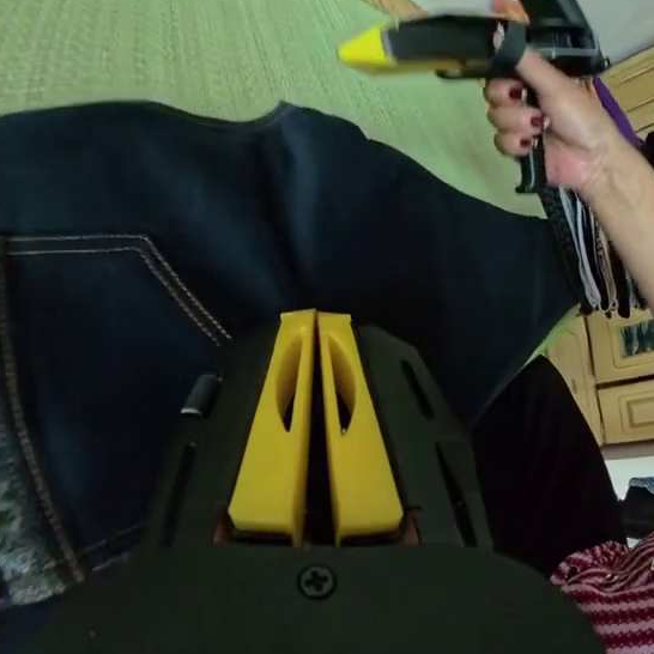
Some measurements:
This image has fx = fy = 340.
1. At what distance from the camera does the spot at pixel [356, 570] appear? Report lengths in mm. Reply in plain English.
The depth of the spot at pixel [356, 570] is 48 mm.
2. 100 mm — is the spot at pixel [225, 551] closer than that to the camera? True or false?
true
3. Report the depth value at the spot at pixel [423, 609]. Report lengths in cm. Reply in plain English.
The depth of the spot at pixel [423, 609] is 4.2 cm.
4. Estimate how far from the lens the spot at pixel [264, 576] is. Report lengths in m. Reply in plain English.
From the viewpoint of this photo, the spot at pixel [264, 576] is 0.047 m away.
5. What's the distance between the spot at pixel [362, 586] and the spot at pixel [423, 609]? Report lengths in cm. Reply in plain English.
Taking depth into account, the spot at pixel [362, 586] and the spot at pixel [423, 609] are 1.1 cm apart.
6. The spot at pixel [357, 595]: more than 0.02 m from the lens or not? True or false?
true
